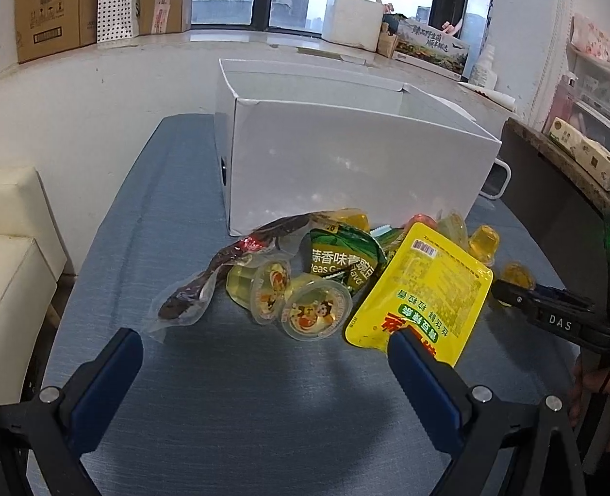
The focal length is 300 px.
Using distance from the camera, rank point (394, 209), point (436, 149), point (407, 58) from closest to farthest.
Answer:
point (436, 149)
point (394, 209)
point (407, 58)

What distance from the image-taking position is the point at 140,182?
288mm

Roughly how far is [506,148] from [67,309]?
100.4 cm

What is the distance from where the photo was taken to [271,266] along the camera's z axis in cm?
18.8

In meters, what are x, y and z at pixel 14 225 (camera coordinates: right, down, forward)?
(-0.694, -0.053, 0.460)

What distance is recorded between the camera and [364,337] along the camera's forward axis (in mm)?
191

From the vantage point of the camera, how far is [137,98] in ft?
1.52

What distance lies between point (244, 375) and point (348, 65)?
0.57 metres

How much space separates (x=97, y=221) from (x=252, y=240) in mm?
664

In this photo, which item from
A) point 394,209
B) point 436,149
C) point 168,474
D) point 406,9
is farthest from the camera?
point 406,9

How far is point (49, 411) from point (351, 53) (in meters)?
0.73

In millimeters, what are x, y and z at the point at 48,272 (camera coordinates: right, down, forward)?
(-675, 68, 573)

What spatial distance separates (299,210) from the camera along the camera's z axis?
0.25 m

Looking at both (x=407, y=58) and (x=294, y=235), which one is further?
(x=407, y=58)

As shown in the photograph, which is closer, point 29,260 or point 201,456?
point 201,456

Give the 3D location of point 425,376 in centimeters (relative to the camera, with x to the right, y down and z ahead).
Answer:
(3.9, 4.0, 8.2)

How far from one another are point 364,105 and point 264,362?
38.2 cm

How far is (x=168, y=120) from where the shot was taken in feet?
1.44

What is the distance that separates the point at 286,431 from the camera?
0.15 metres

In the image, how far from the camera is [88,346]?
14.9 centimetres

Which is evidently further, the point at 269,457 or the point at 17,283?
the point at 17,283

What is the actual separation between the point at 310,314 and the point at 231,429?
8.5 cm

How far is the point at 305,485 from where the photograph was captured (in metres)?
0.12
